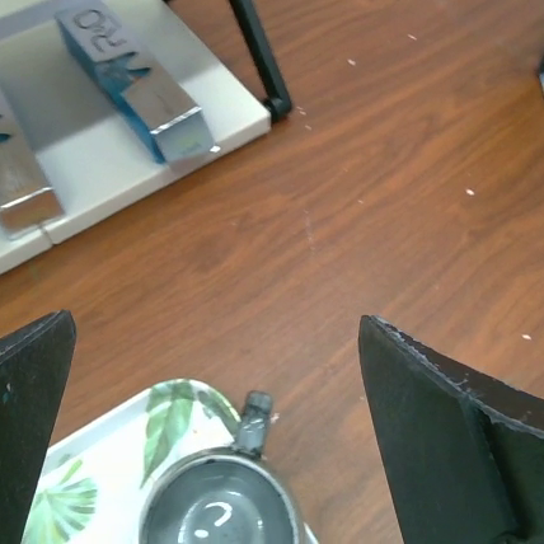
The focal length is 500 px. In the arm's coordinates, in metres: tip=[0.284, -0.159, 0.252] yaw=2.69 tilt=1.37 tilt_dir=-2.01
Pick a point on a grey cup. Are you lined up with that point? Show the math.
Grey cup: pixel (215, 520)
Spot straight below the gripper: (232, 444)
Gap right in the image ≈ -0.010 m
Gap up in the image ≈ -0.047 m
Image right, in the arm's axes = (cos(yaw), sin(yaw)) = (cos(2.69), sin(2.69)) = (-0.900, 0.436)
Image up, in the arm's axes = (-sin(yaw), cos(yaw)) = (-0.436, -0.900)
Move = gap right × image right + gap up × image up = -0.010 × (-0.900, 0.436) + (-0.047) × (-0.436, -0.900) = (0.029, 0.038) m
New position = tip + move = (0.284, -0.159) + (0.029, 0.038) = (0.313, -0.121) m
Length of the move = √(0.029² + 0.038²) = 0.048 m
Lined up (within 0.02 m)? 0.048 ≥ 0.02, so no
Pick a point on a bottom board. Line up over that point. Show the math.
Bottom board: pixel (80, 207)
Spot straight below the gripper: (232, 444)
Gap right in the image ≈ -0.128 m
Gap up in the image ≈ 0.182 m
Image right, in the arm's axes = (cos(yaw), sin(yaw)) = (cos(2.69), sin(2.69)) = (-0.900, 0.436)
Image up, in the arm's axes = (-sin(yaw), cos(yaw)) = (-0.436, -0.900)
Move = gap right × image right + gap up × image up = -0.128 × (-0.900, 0.436) + 0.182 × (-0.436, -0.900) = (0.036, -0.220) m
New position = tip + move = (0.284, -0.159) + (0.036, -0.220) = (0.320, -0.379) m
Length of the move = √(0.036² + (-0.220)²) = 0.223 m
Lined up before moving (within 0.02 m)? 0.223 ≥ 0.02, so no
